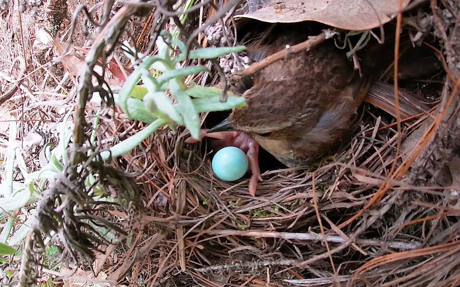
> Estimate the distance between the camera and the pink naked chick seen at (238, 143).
Around 31.5 cm.
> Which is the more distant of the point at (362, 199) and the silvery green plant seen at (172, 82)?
The point at (362, 199) is farther.
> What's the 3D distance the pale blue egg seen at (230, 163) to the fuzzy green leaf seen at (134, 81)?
My estimate is 9.4 cm.
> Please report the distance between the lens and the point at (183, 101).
That's 19.8 cm.
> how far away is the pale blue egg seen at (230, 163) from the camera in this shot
That's 28.3 cm.
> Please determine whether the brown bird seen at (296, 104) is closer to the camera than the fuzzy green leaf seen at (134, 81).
no
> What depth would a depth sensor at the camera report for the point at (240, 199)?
Its depth is about 28.2 cm.
